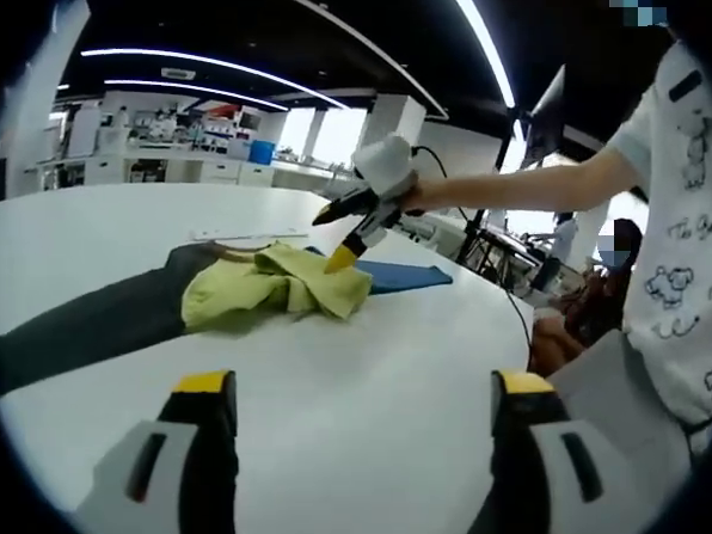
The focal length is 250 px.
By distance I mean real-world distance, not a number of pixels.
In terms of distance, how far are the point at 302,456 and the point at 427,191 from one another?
34.4 cm

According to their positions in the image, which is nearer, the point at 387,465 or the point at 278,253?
the point at 387,465

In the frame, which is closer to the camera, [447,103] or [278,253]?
[278,253]

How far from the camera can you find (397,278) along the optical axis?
0.54 meters

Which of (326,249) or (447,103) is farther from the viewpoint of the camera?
(447,103)

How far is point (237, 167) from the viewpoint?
212.3 cm

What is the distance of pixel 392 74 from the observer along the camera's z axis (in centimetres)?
325.4

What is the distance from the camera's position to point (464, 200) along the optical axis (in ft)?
1.10

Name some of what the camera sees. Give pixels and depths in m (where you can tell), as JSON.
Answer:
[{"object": "blue sheet", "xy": [403, 275], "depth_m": 0.567}, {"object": "white printed shirt", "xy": [687, 228]}, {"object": "dark grey sheet", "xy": [90, 323]}, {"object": "white table", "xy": [364, 442], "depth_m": 0.179}, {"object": "yellow-green garment", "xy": [275, 287], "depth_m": 0.305}]

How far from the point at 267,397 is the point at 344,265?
0.716 feet

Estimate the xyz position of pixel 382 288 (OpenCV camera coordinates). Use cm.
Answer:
(5.0, 4.0, 47.1)

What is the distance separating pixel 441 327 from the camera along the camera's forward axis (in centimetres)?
40.0

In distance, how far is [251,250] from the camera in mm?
456

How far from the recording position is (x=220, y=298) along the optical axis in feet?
0.85

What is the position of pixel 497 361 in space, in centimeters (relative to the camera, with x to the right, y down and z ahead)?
(23.1, 15.4, 34.5)

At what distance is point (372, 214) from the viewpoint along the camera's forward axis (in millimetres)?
356

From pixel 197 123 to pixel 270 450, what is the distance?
6495 mm

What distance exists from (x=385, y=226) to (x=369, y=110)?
5.74 meters
